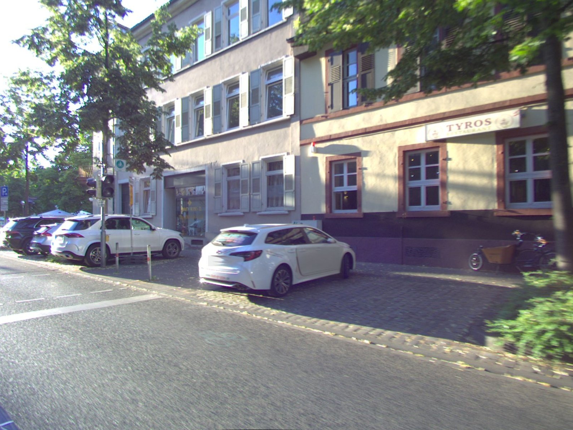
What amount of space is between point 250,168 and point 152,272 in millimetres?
7092

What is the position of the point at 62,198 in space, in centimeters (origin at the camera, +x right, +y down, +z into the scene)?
(-3087, -221, 4704)

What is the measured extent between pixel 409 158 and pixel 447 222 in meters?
2.36

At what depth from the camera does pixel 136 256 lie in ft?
38.7

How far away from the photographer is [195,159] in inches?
727

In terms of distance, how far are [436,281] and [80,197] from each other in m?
43.8

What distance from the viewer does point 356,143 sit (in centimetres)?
1284

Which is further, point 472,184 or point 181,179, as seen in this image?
point 181,179

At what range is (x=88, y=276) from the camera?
9.92 m

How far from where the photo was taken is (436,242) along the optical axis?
11.2 metres

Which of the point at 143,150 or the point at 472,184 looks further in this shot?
the point at 143,150

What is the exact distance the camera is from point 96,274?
402 inches

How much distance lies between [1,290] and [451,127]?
40.6 feet

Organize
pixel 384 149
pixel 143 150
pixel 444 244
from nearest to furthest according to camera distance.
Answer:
pixel 444 244, pixel 384 149, pixel 143 150

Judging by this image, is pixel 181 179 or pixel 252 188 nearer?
pixel 252 188

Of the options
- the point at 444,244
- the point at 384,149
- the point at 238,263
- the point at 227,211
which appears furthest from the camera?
the point at 227,211

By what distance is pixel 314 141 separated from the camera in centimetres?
1389

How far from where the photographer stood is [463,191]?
10.8m

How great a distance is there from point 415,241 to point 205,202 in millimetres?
10378

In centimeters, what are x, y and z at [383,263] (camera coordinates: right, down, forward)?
(316, 155, 1198)

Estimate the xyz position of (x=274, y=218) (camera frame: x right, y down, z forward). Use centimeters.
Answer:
(-53, 16, 1516)

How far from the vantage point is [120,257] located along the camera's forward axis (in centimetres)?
1243

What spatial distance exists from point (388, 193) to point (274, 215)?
497 centimetres
